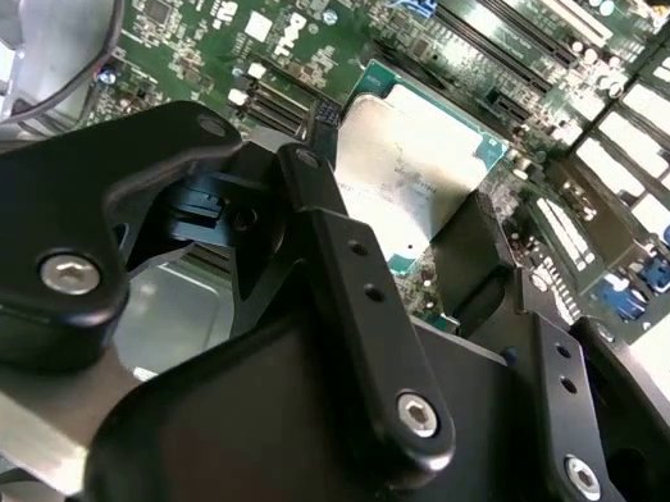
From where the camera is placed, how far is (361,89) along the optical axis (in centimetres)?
13.7

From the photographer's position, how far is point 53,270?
64 mm

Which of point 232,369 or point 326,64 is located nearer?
point 232,369

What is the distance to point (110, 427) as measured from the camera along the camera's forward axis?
0.197 ft

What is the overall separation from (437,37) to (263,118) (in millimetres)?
118

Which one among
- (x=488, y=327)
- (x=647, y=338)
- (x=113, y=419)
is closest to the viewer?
(x=113, y=419)

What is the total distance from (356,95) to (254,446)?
10.1 centimetres

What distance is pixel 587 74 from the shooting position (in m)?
0.308

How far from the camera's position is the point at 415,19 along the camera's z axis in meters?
0.295

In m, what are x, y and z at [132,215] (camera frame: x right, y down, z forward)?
(-0.034, -0.006, 0.088)

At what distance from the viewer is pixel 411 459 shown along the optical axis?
6.1 cm

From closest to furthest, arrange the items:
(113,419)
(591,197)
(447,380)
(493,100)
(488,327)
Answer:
(113,419) → (447,380) → (488,327) → (591,197) → (493,100)

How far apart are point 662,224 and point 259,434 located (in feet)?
0.825

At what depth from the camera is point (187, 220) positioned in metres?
0.107

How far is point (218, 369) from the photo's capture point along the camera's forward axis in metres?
0.068

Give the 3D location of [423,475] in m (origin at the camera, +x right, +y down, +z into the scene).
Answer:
(0.011, 0.028, 0.063)

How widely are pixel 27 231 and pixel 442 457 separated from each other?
0.198 feet

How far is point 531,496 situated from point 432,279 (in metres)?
0.329

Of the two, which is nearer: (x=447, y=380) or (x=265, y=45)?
(x=447, y=380)

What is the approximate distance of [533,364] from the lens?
0.092 m

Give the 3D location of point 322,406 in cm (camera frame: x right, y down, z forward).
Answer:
(-0.2, 2.2, 7.0)

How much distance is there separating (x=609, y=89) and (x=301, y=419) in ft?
1.072

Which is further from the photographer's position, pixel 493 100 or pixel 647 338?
pixel 493 100
